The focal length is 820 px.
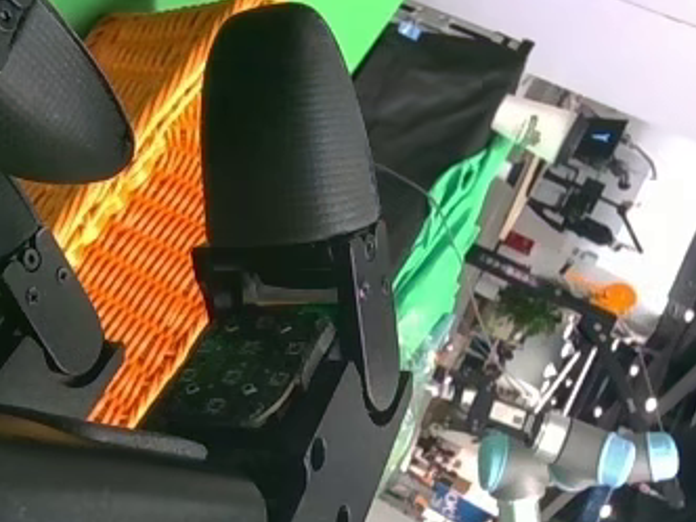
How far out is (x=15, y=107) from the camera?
8.4cm

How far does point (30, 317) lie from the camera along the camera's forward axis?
0.12 metres

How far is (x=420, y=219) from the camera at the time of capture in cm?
107.8

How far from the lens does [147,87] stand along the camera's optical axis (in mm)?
395

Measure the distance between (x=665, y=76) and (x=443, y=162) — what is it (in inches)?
56.81

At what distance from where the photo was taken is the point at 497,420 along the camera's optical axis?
122.1 centimetres

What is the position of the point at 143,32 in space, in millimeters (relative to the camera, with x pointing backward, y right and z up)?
(-418, -106, 118)

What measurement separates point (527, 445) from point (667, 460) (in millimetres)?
197

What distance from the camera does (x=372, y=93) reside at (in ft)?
3.77

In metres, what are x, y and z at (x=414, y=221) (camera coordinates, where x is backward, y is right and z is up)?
(-1.077, 0.083, 0.050)

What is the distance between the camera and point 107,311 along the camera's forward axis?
48.2 centimetres

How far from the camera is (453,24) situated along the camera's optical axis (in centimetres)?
124.7

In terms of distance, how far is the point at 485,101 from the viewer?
1176mm

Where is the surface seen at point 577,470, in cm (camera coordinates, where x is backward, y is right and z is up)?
(-116.6, 32.0, -29.6)
